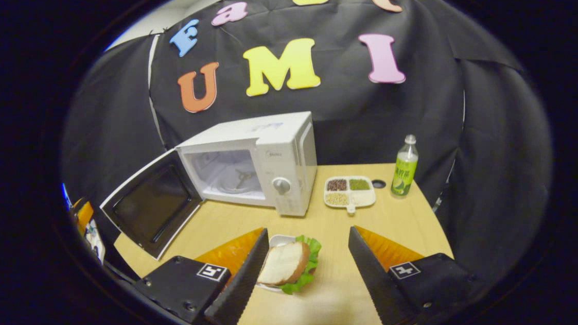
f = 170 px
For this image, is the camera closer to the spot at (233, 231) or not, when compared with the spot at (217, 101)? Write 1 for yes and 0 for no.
1
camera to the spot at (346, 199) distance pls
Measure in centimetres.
43.6 cm
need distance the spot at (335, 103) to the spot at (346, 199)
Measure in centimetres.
45.8 cm
